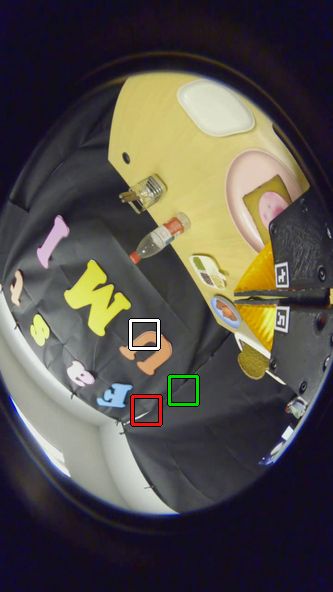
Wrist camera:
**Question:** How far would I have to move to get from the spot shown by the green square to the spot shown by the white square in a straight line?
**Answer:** 56.9 cm

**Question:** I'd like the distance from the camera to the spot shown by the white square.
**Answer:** 86.7 cm

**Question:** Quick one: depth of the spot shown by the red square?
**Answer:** 90.0 cm

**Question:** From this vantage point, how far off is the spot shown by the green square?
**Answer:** 93.2 cm

